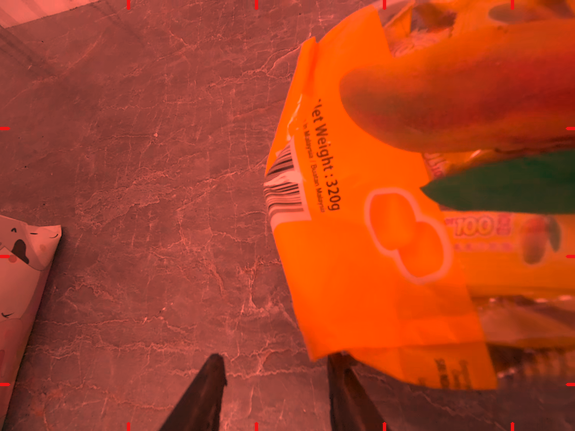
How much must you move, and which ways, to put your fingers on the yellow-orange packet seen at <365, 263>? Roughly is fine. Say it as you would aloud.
three centimetres right; three centimetres up; one centimetre forward

